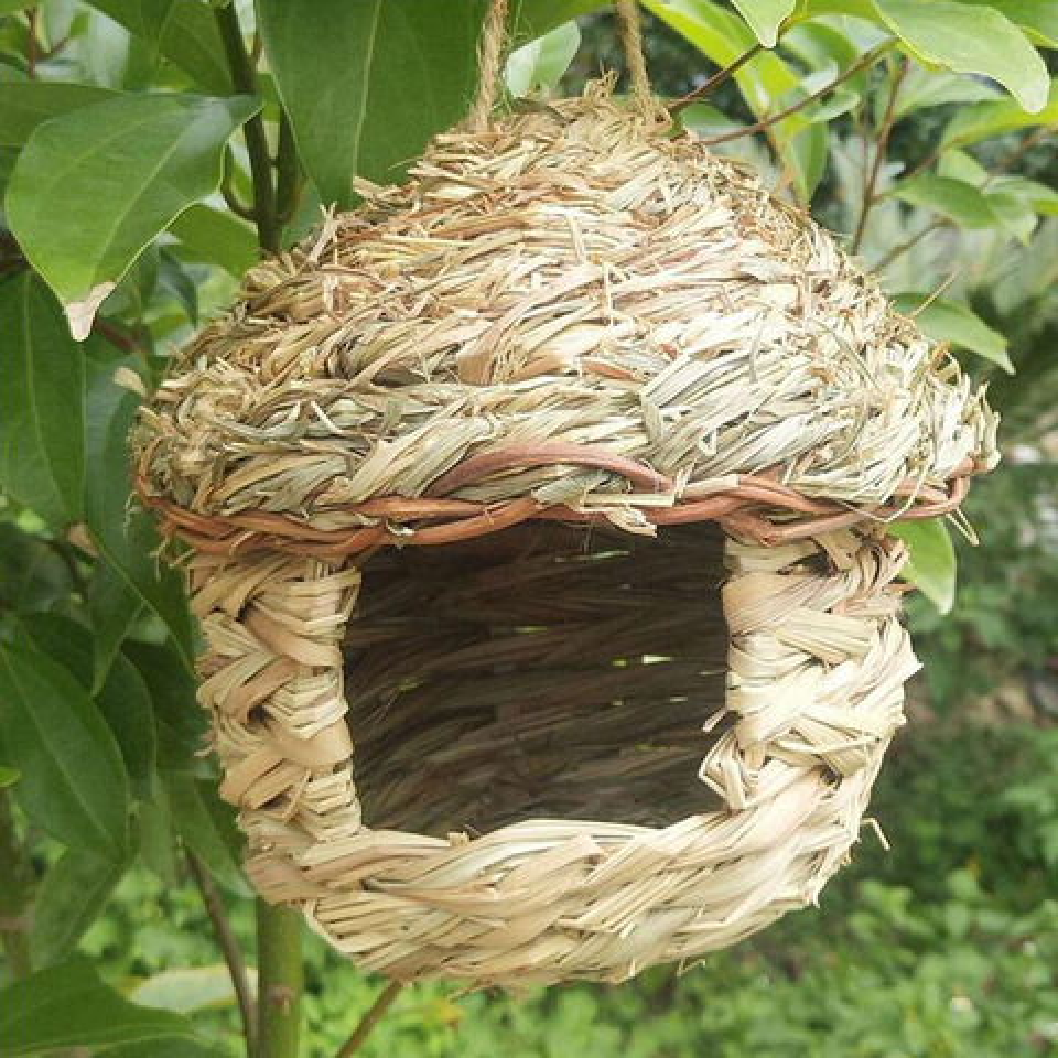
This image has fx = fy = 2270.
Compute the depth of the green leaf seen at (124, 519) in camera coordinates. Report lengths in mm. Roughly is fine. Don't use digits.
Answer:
three hundred sixty-eight millimetres
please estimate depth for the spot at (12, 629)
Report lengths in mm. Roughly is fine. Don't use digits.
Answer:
four hundred four millimetres
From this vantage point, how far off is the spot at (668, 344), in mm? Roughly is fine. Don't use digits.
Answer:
three hundred thirteen millimetres
